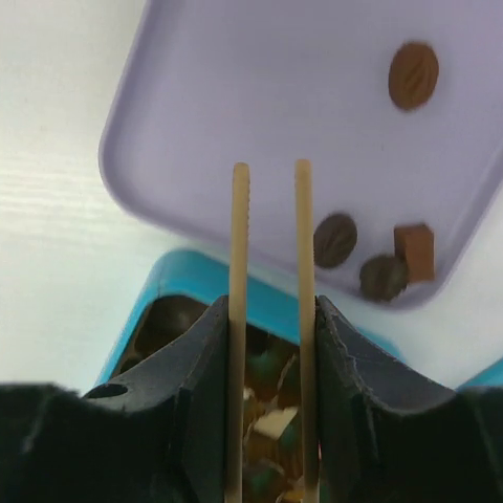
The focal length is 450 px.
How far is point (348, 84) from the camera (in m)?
0.253
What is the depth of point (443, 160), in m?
0.273
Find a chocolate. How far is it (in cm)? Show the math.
Position in the image: (336, 230)
Opposite edges: (335, 214), (335, 266)
Size in the image = 266 - 214 = 52 px
True size ≈ 3.2 cm
Distance = focal length * true size / size in the image = 450 * 3.2 / 52 = 27.7 cm
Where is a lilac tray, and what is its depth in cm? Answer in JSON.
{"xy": [253, 86], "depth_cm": 24.8}
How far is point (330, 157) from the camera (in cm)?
26.5
